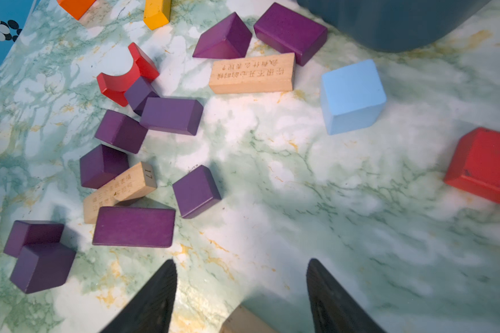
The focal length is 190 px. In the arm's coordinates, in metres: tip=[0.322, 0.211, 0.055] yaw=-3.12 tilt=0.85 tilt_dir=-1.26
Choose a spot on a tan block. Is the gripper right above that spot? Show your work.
Tan block: at (133, 184)
Where the gripper would land: (256, 258)
Gap right in the image ≈ -0.109 m
Gap up in the image ≈ 0.053 m
Image right, in the arm's axes = (cos(yaw), sin(yaw)) = (cos(-3.12), sin(-3.12)) = (-1.000, -0.022)
Image up, in the arm's axes = (-sin(yaw), cos(yaw)) = (0.022, -1.000)
Move = gap right × image right + gap up × image up = -0.109 × (-1.000, -0.022) + 0.053 × (0.022, -1.000) = (0.110, -0.051) m
Goal = tip + move = (0.322, 0.211) + (0.110, -0.051) = (0.432, 0.160) m
Distance to move = √(0.110² + (-0.051)²) = 0.121 m
Lined up (within 0.02 m)? 0.121 ≥ 0.02, so no
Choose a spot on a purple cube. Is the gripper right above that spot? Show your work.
Purple cube: at (287, 30)
Where the gripper would land: (256, 258)
Gap right in the image ≈ 0.036 m
Gap up in the image ≈ 0.168 m
Image right, in the arm's axes = (cos(yaw), sin(yaw)) = (cos(-3.12), sin(-3.12)) = (-1.000, -0.022)
Image up, in the arm's axes = (-sin(yaw), cos(yaw)) = (0.022, -1.000)
Move = gap right × image right + gap up × image up = 0.036 × (-1.000, -0.022) + 0.168 × (0.022, -1.000) = (-0.032, -0.169) m
Goal = tip + move = (0.322, 0.211) + (-0.032, -0.169) = (0.290, 0.042) m
Distance to move = √((-0.032)² + (-0.169)²) = 0.172 m
Lined up (within 0.02 m)? 0.172 ≥ 0.02, so no
